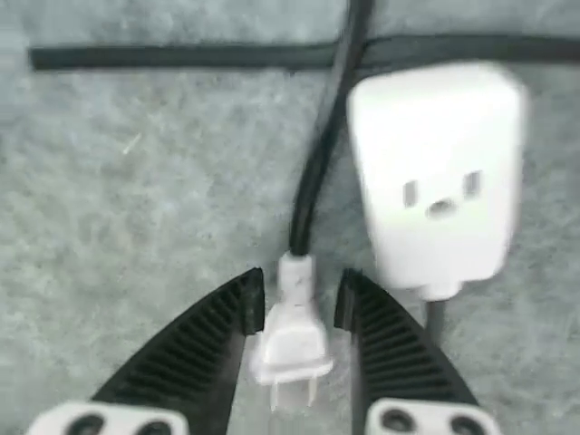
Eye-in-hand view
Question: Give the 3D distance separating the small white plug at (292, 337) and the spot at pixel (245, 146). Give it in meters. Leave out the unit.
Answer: 0.054

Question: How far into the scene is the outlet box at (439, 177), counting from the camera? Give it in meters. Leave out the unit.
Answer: 0.082

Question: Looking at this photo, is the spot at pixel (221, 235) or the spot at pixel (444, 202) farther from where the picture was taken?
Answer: spot at pixel (221, 235)

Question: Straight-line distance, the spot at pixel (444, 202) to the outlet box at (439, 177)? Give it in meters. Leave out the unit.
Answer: 0.006

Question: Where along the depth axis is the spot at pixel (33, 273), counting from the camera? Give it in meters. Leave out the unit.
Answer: 0.129

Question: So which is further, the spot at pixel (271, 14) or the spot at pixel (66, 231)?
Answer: spot at pixel (66, 231)

